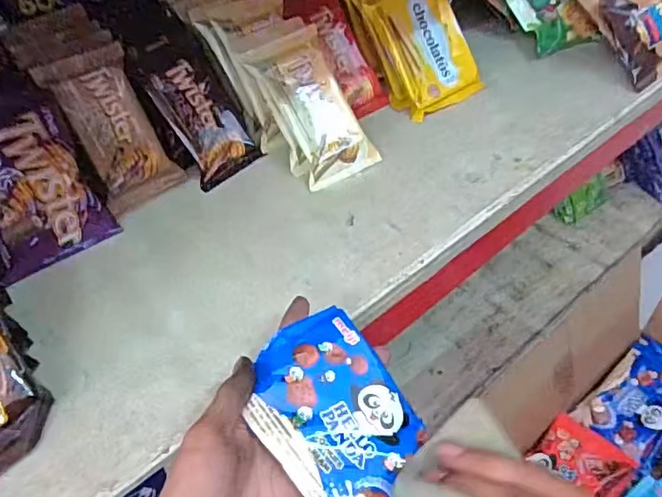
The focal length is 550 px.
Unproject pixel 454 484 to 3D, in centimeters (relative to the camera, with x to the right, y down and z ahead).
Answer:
(6.7, 12.9, 30.0)

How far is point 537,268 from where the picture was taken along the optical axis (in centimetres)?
95.9

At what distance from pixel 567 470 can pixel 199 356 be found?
15.91 inches

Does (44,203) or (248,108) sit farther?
(248,108)

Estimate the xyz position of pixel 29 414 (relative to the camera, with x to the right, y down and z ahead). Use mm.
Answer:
(-203, 112, 370)

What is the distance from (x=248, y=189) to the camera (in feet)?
1.743

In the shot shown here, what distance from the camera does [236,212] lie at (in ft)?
1.668

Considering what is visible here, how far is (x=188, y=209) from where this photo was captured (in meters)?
0.517

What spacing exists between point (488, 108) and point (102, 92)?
383 millimetres

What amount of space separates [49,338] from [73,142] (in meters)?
0.172

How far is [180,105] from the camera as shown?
521mm

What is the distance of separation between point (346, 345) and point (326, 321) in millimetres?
21

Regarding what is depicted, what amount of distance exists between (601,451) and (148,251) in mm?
505

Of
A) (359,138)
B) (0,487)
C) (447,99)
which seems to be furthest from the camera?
(447,99)

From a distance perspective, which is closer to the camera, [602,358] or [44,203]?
[44,203]

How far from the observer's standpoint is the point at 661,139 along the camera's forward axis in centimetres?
100.7

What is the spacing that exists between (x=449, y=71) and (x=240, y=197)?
26.0 cm

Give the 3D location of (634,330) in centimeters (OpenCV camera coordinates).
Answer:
(38.3, 10.4, 69.2)

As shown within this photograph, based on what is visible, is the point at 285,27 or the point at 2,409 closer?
the point at 2,409

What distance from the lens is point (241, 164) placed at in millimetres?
549

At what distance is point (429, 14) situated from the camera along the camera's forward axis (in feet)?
1.882

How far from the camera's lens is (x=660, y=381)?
65.6 centimetres

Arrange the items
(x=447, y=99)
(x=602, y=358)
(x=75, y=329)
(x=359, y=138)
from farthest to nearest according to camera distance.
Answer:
(x=602, y=358)
(x=447, y=99)
(x=359, y=138)
(x=75, y=329)
